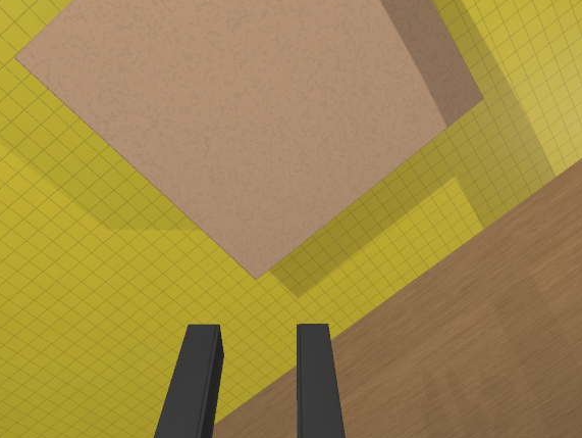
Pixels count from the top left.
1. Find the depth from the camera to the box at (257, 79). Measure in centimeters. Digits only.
26.3
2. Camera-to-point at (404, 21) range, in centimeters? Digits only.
26.4
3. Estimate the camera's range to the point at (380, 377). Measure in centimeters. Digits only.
175.8
